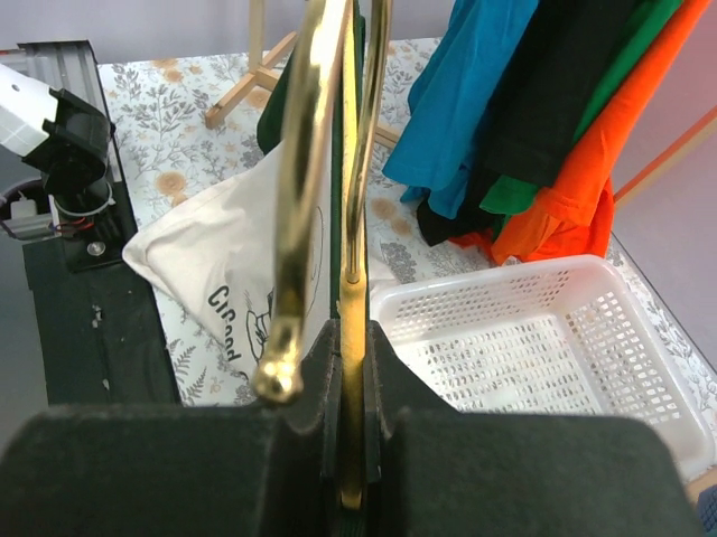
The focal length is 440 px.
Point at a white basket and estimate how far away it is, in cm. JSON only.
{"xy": [546, 336], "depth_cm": 61.3}
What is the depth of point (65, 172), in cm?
47.0
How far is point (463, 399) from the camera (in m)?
0.544
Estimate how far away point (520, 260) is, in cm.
66.2
